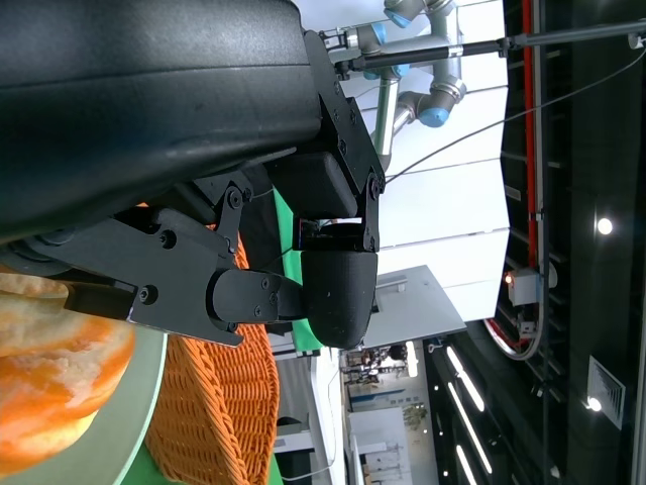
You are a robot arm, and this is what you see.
Could you estimate how far the spot at (451, 38) is from the camera? Roughly is fine.
5 feet
Measured from the camera, is the spot at (278, 220) farther than the spot at (452, 285)? Yes or no?
no
Ranking the spot at (143, 416) and the spot at (390, 190) by distance from the camera, which comes out farther?
the spot at (390, 190)
The spot at (423, 385) is how far from the spot at (278, 220)? Roughly is fine.
17 feet
Could you estimate how far the spot at (555, 378) is from the camera? Roughly is fine.
16 feet
What's the depth of the spot at (423, 385) in this frame? Roughly is fine.
18 feet
how far the spot at (143, 416) from the spot at (451, 38)
Roughly is fine.
6 feet
